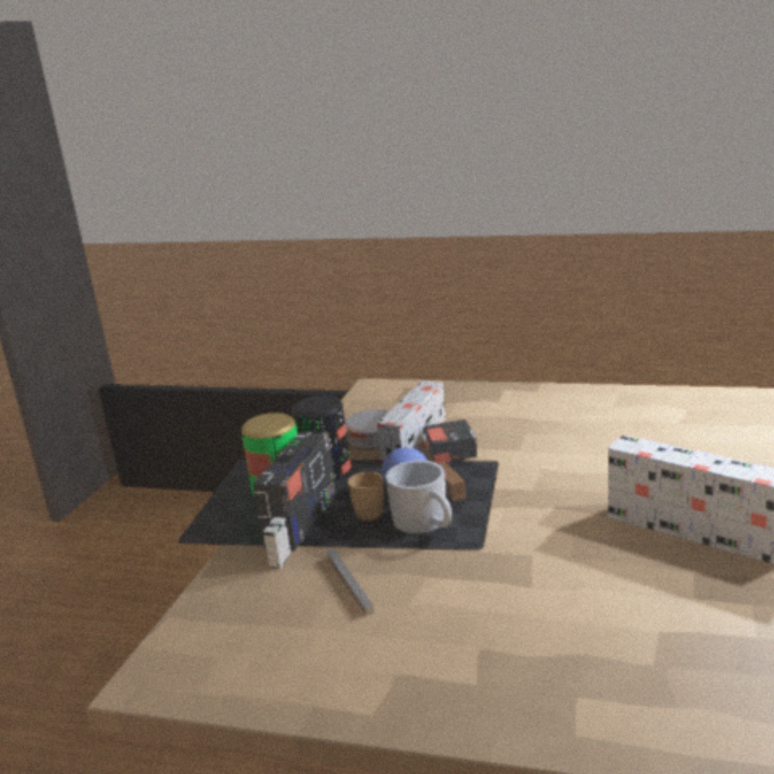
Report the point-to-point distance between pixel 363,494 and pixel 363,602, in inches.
Around 7.6 in.
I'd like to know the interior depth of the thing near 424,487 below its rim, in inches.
Around 2.5 in.
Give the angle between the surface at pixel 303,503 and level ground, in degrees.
Around 90 degrees.
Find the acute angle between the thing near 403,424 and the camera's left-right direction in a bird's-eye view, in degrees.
Around 64 degrees.
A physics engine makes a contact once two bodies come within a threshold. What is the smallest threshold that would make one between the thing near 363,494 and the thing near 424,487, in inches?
Around 0.5 in.
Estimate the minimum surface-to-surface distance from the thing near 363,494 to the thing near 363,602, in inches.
Around 3.3 in.
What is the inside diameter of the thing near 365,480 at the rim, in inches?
Around 1.7 in.
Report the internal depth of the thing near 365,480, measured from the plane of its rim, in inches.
Around 1.9 in.
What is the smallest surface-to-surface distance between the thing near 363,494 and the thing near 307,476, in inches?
Around 1.7 in.
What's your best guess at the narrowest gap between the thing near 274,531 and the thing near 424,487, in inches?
Around 5.4 in.
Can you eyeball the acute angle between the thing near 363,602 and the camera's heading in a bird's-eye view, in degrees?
Around 20 degrees.
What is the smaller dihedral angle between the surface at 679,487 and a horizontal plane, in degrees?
Around 90 degrees.
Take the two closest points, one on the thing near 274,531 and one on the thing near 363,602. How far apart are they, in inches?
Around 2.0 in.
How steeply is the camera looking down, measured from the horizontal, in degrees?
Around 22 degrees.
